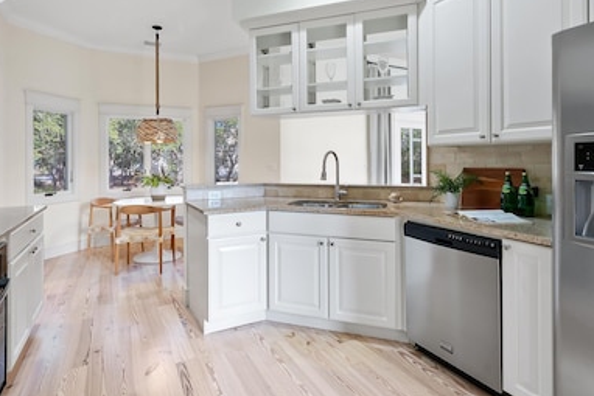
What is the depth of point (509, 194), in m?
2.23
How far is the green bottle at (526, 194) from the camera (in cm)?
217.2
